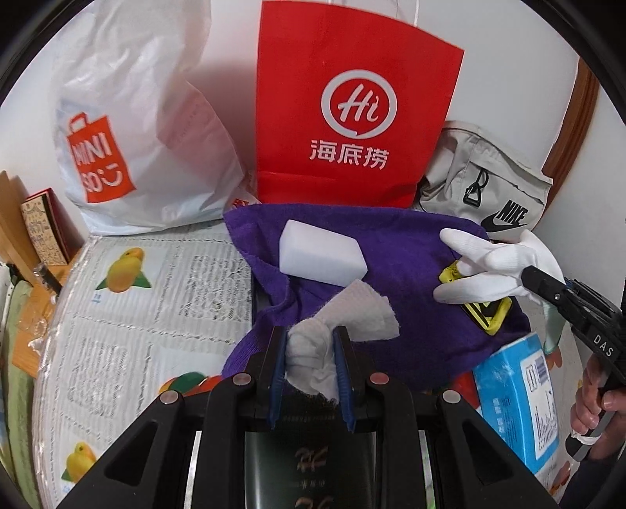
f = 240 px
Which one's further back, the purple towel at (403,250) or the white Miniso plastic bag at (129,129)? The purple towel
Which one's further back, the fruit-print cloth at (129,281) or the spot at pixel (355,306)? The fruit-print cloth at (129,281)
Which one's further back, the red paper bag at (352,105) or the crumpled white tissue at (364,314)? The red paper bag
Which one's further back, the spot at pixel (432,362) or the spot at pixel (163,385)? The spot at pixel (432,362)
